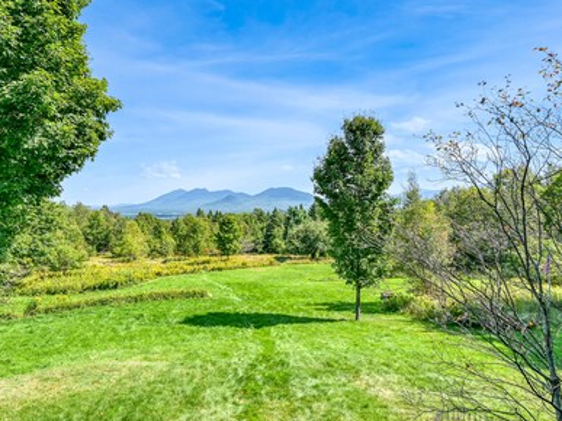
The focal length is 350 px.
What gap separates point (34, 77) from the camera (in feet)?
20.8

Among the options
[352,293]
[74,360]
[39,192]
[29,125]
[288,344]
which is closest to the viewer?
[29,125]

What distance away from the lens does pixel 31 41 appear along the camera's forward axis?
718cm

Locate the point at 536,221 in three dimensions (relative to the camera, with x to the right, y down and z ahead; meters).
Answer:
(2.41, 0.11, 4.03)

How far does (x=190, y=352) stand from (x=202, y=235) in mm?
40000

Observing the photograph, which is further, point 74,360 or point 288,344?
point 288,344

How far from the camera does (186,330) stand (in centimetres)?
1455

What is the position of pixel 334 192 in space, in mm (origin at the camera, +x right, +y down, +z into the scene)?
(2208, -829, 17057)

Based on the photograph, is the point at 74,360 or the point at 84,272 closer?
the point at 74,360

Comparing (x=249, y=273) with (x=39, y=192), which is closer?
(x=39, y=192)

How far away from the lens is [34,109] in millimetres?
6625

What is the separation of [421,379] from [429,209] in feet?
90.6

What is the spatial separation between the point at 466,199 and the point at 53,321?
60.3ft

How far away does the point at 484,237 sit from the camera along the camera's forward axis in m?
4.25

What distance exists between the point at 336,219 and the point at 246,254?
4163cm

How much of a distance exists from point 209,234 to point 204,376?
152ft

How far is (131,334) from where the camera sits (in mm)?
13755

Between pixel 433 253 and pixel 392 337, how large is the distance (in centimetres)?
1122

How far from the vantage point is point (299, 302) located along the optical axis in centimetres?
2123

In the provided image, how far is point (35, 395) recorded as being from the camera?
758 centimetres

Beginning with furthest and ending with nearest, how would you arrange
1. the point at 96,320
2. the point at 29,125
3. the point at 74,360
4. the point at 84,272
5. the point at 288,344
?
the point at 84,272 > the point at 96,320 > the point at 288,344 > the point at 74,360 > the point at 29,125

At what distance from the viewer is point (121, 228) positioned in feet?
181

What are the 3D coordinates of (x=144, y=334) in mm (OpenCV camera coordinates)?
(-5840, 5252, 13785)
